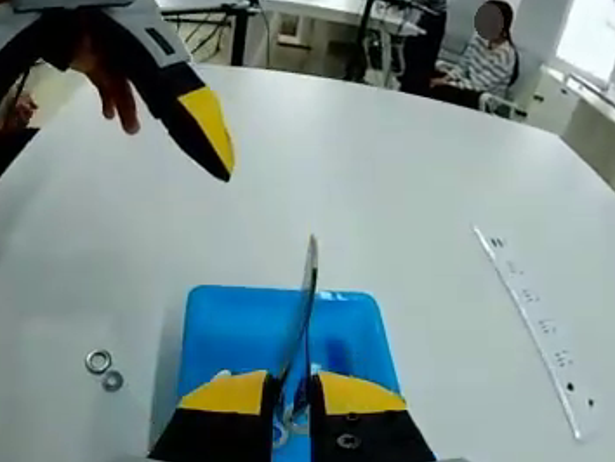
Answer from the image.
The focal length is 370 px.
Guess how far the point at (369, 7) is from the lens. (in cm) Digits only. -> 159.9
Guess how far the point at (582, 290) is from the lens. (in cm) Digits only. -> 37.5
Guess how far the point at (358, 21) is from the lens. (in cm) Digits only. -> 185.1
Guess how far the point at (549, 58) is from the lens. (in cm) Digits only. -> 328.3
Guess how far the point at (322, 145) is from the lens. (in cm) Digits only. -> 49.9
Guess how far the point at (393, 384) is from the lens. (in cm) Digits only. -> 19.4
